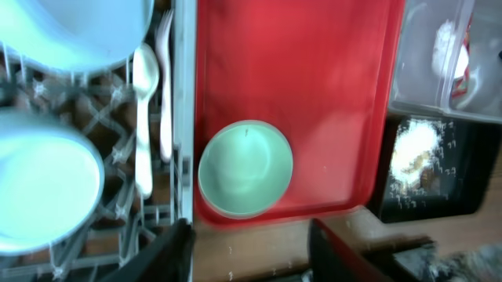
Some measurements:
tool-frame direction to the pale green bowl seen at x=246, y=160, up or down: down
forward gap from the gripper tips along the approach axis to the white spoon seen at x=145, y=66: 19.7 centimetres
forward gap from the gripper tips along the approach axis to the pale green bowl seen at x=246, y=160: 23.3 centimetres
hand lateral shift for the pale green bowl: 0.6 centimetres to the left
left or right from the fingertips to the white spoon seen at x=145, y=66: left
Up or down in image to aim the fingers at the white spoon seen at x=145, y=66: up
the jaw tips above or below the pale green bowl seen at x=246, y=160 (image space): below
